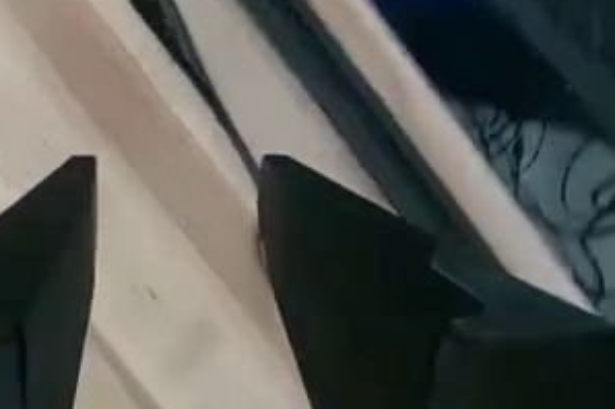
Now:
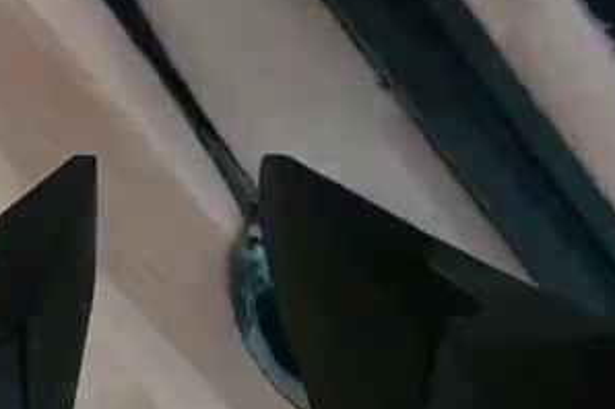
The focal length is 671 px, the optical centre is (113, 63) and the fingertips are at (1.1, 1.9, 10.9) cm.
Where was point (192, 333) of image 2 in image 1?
[234, 277]
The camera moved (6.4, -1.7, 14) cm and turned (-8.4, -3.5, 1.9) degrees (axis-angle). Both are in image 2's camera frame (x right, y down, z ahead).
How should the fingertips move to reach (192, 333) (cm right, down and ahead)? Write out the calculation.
In image 1: (234, 277)
Lens distortion: small
Without the rotation = (234, 277) rotated by (8.4, 3.5, -1.9) degrees = (277, 170)
Parallax in y = 170 - 333 = -163 px
Pixels from centre = 170 - 63 = 107 px
Depth = (focal length * move down - pixels from centre * move ahead) / parallax = (671 * (-1.7) - 107 * 14) / (-163) = (-1140.7 - 1498) / (-163) = -2638.7 / (-163) = 16.2 cm
Right of the camera = (x - centre x) * depth / focal length = (192 - 113) * 16.2 / 671 = 1.9 cm
Down from the camera = (y - centre y) * depth / focal length = (333 - 63) * 16.2 / 671 = 6.5 cm
From the fingertips = (right, down, depth) - fingertips = (1.9, 6.5, 16.2) - (1.1, 1.9, 10.9) = (0.8, 4.6, 5.3) cm
Between the fingers? no
